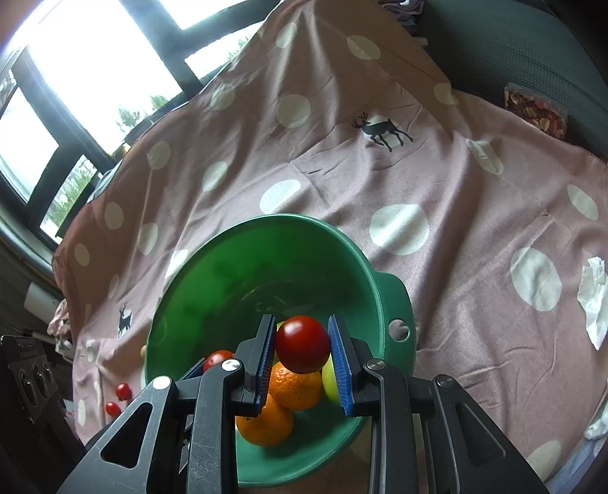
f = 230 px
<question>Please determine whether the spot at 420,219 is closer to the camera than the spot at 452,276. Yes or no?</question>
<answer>No.</answer>
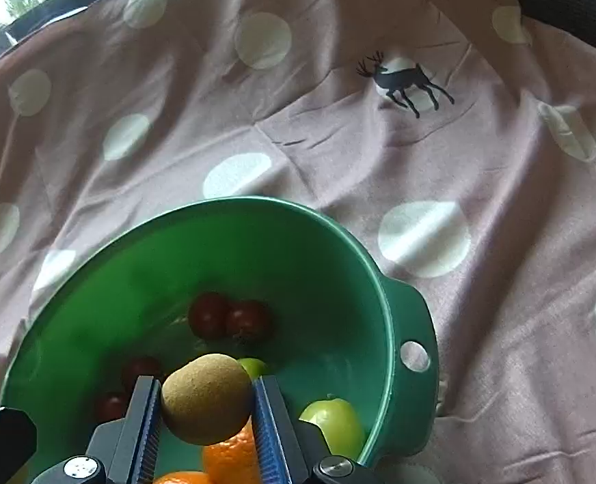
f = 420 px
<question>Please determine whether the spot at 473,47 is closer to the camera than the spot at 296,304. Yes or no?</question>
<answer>No.</answer>
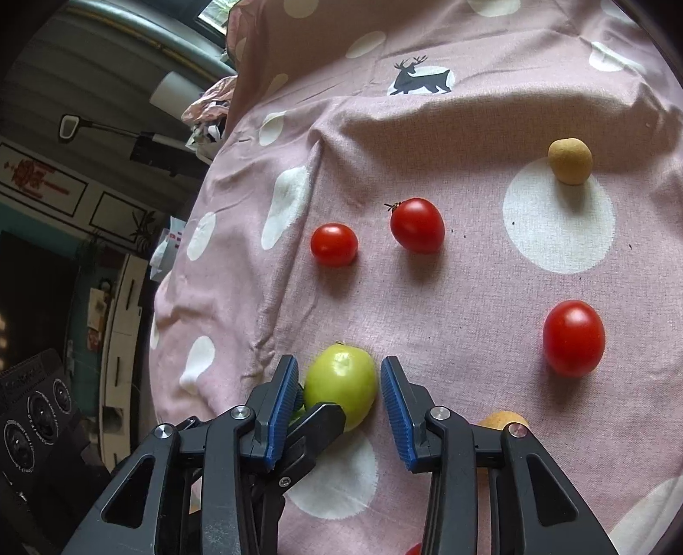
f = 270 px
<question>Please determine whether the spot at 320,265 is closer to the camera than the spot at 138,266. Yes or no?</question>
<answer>Yes.</answer>
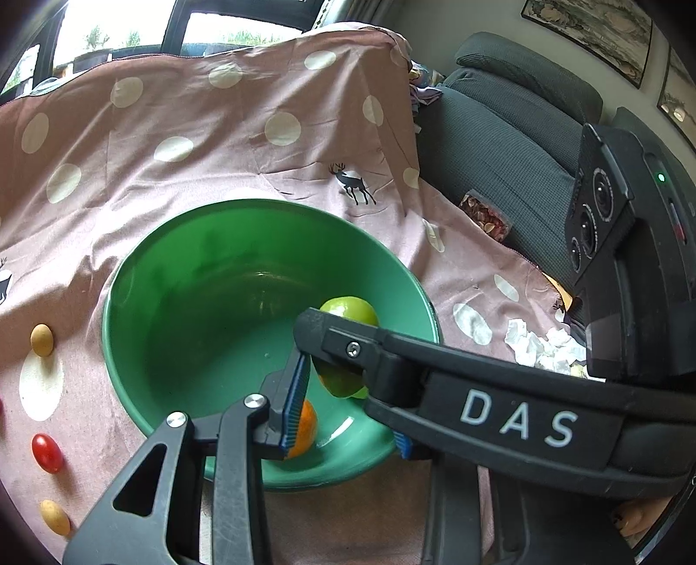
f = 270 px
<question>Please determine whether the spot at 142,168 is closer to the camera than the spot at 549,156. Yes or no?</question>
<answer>Yes.</answer>
